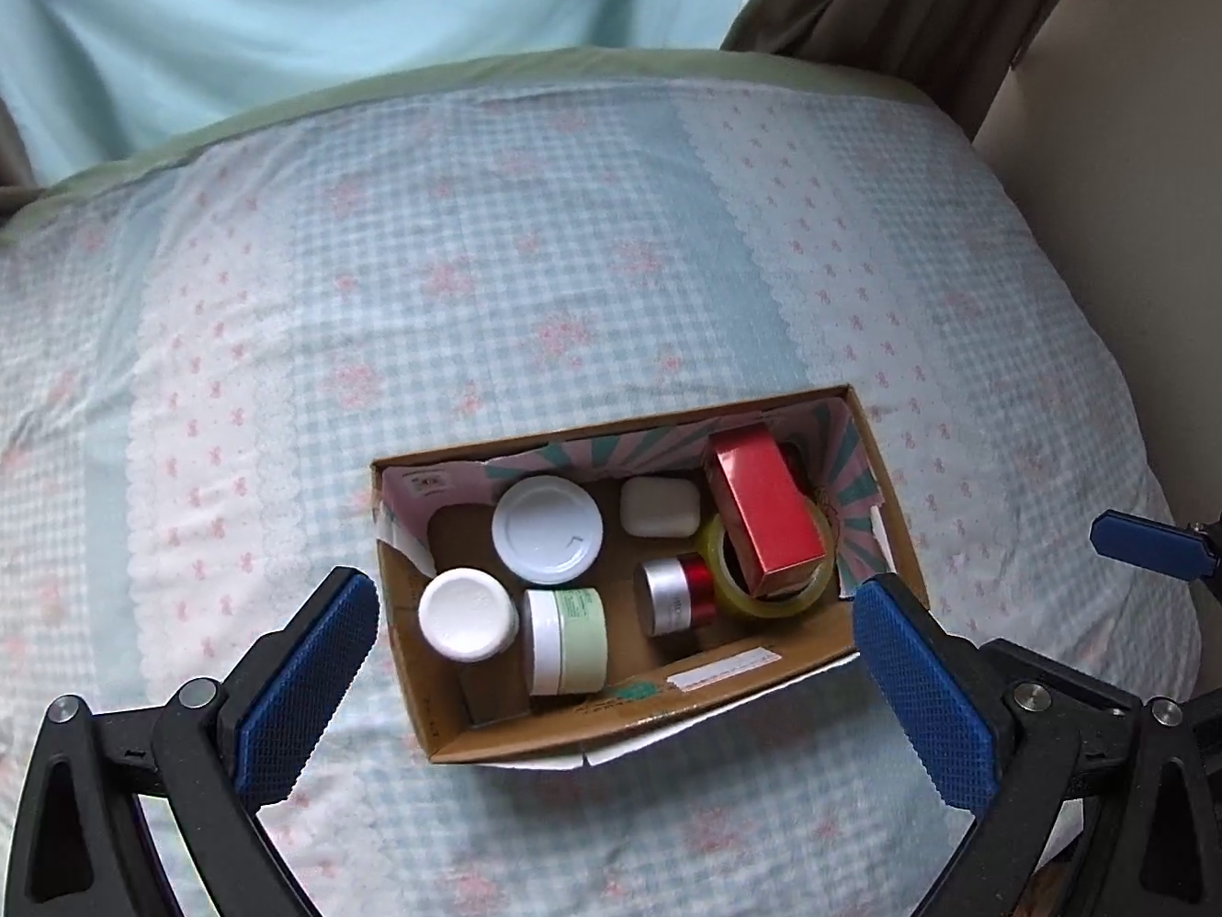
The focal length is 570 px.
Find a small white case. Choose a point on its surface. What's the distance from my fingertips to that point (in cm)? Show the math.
Where the fingertips would meet: at (616, 561), depth ≈ 13.1 cm
Small white case: at (660, 507), depth ≈ 39.1 cm
Ahead = object depth - fingertip depth = 39.1 - 13.1 = 26.0 cm
Right of the fingertips ≈ 3.0 cm
Down from the fingertips ≈ 3.0 cm
Total distance = sqrt(ahead^2 + right^2 + down^2) = sqrt(26.0^2 + 3.0^2 + 3.0^2) = 26.3 cm
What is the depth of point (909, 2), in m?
0.603
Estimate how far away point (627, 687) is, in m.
0.321
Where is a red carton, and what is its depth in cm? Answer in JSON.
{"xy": [763, 513], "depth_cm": 32.2}
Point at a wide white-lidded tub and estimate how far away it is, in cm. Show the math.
Location: (548, 527)
Edges: (508, 490), (587, 570)
Size in pixels = sqrt((587 - 508)^2 + (570 - 490)^2) = 112 px
Physical size ≈ 6.8 cm
Distance = focal length * physical size / size in pixels = 570 * 6.8 / 112 = 34.6 cm
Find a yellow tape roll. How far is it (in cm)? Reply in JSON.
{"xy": [788, 606], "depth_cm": 35.2}
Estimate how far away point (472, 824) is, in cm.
29.5
